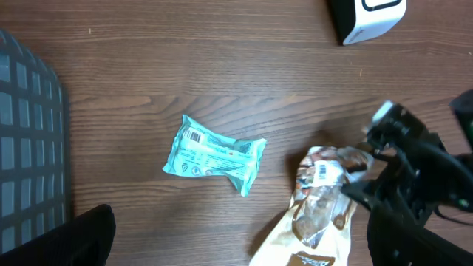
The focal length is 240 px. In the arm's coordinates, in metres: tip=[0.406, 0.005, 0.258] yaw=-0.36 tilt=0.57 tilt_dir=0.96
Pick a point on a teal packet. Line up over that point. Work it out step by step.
Teal packet: at (208, 154)
Going straight down, the gripper lands at: (208, 174)
Error right in the image ≈ -0.001 m
Error up in the image ≈ 0.028 m
Image right, in the arm's axes = (cos(yaw), sin(yaw)) = (cos(-0.36), sin(-0.36)) = (0.936, -0.352)
Image up, in the arm's axes = (-sin(yaw), cos(yaw)) = (0.352, 0.936)
Move = error right · image right + error up · image up = -0.001 · (0.936, -0.352) + 0.028 · (0.352, 0.936) = (0.009, 0.027) m
Goal = tip + move = (0.406, 0.005) + (0.009, 0.027) = (0.415, 0.032) m
Length of the move = √(0.009² + 0.027²) = 0.028 m
Lined up already (within 0.02 m)? 0.028 ≥ 0.02, so no
